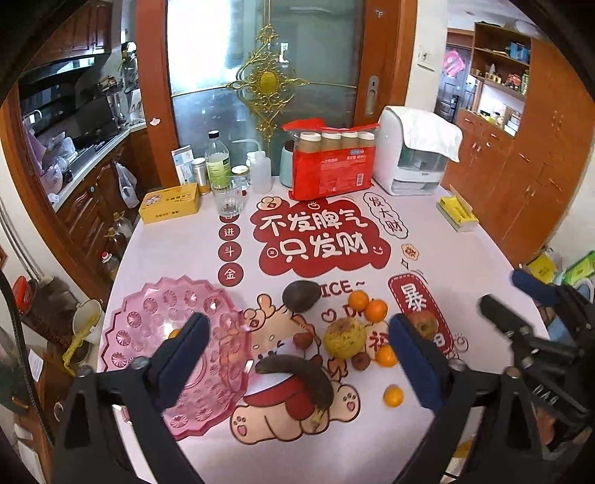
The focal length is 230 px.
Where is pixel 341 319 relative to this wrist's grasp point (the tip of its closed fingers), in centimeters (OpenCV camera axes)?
(7.3, 7.4, 22.5)

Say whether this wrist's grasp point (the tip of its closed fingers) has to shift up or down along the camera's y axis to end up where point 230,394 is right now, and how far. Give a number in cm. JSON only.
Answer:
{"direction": "down", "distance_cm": 15.6}

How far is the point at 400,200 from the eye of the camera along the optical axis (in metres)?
0.693

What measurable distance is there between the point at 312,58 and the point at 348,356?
2.548 feet

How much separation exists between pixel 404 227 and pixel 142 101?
34.02 inches

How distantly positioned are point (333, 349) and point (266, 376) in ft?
0.378

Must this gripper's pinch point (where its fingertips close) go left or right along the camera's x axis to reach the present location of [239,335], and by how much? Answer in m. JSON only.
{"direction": "left", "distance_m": 0.084}

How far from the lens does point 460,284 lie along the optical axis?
0.463 meters

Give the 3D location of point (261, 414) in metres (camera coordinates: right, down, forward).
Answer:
(-0.052, 0.246, 0.283)

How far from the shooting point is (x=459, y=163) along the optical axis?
171.2cm

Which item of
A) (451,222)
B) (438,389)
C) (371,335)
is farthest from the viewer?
(451,222)

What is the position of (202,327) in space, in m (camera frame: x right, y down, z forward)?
(-0.046, 0.037, 0.102)

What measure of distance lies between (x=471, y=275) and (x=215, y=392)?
644mm

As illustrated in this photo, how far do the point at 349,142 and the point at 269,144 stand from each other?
269 mm

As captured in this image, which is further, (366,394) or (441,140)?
(441,140)

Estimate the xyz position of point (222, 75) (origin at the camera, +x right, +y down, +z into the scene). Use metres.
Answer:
(-0.220, -0.528, 0.505)

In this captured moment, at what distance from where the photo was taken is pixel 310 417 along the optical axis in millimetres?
283

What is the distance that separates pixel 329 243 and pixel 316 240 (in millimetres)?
32

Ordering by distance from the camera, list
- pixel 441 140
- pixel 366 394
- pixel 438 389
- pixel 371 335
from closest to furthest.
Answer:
pixel 438 389 < pixel 366 394 < pixel 371 335 < pixel 441 140

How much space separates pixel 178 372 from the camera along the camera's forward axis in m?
0.075

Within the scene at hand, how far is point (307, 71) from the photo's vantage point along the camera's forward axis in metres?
0.543

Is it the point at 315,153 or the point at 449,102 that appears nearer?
the point at 315,153

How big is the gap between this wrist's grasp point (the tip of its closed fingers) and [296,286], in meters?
0.262

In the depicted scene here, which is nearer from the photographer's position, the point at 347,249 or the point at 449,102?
the point at 347,249

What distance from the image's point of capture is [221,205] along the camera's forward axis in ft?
1.891

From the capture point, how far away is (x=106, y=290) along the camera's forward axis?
3.416 ft

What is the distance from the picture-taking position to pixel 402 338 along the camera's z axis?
3.63 inches
